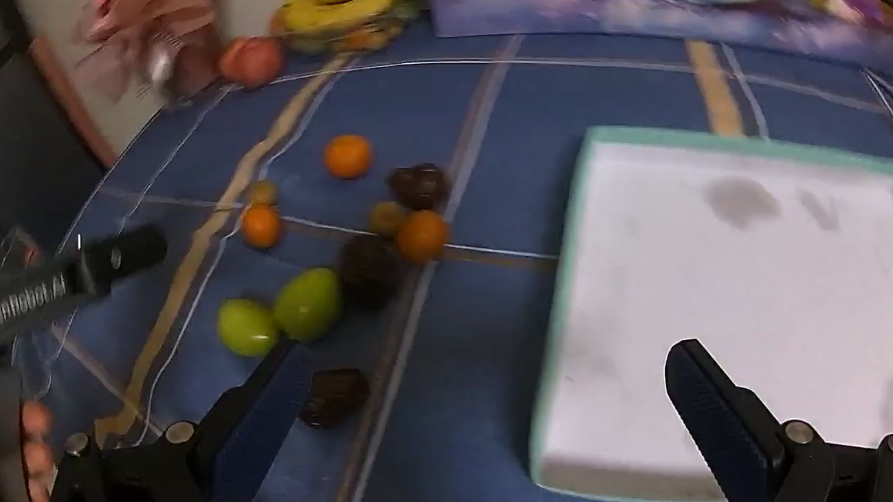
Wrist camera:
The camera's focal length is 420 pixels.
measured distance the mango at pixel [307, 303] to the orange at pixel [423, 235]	8.3 cm
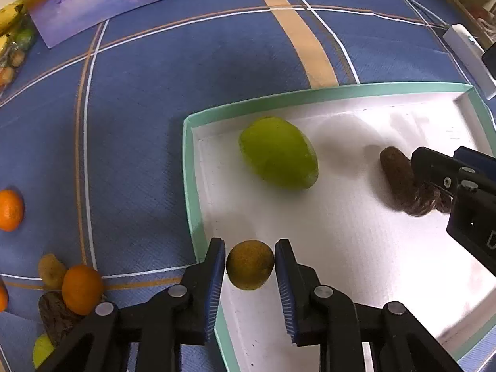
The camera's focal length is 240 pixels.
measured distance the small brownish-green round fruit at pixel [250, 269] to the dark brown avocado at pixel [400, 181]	11.3 cm
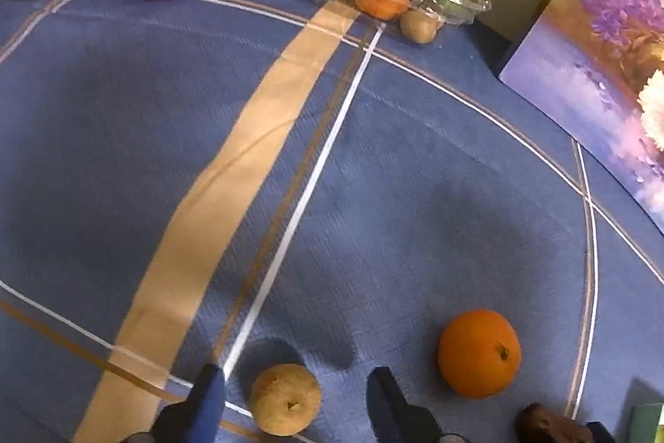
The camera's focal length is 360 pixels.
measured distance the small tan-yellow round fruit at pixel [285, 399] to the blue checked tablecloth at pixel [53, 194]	13.5 cm
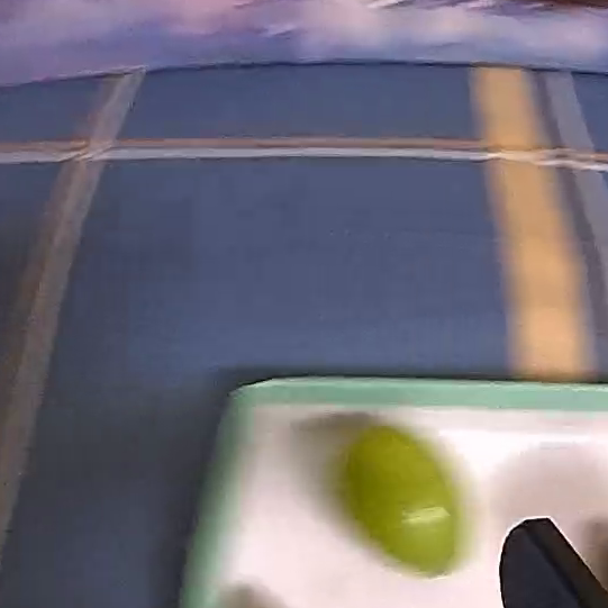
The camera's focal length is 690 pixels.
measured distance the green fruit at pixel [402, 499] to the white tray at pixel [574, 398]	7.2 cm
